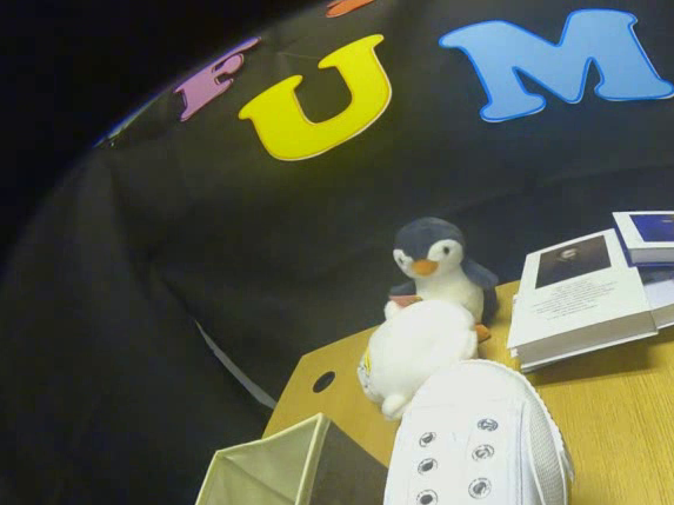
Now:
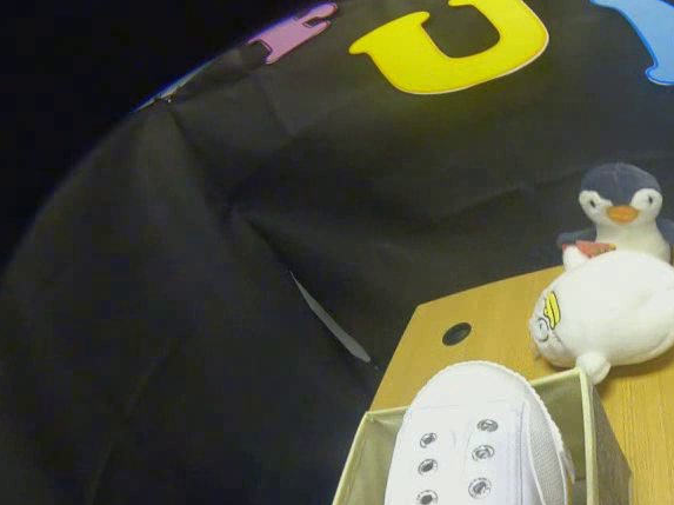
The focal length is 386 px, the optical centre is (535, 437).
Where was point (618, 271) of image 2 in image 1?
[414, 321]
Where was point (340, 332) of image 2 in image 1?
[245, 380]
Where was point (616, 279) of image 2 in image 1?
[413, 329]
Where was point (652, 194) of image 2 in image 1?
[448, 245]
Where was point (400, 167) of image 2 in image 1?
[278, 230]
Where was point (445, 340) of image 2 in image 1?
[315, 388]
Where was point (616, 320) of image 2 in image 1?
[410, 365]
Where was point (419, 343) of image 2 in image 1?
[297, 390]
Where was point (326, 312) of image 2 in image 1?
[231, 361]
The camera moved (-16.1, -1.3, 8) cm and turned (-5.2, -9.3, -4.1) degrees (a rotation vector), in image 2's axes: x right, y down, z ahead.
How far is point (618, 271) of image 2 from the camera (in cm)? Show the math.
Match in image 1: (414, 321)
Lens distortion: too large to triangulate
Depth by eye ≈ 38.1 cm
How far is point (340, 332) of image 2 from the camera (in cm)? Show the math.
Match in image 1: (245, 380)
Lens distortion: too large to triangulate
Depth by eye ≈ 94.0 cm
